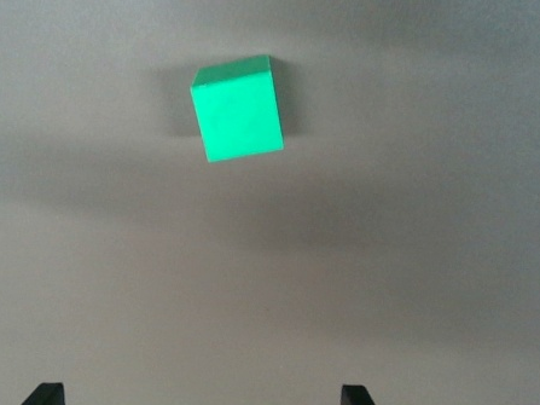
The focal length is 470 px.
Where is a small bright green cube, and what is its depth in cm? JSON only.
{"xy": [233, 93], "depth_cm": 19.7}
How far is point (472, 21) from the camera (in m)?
0.207
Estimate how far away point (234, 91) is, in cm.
19.6
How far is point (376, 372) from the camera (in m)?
0.333
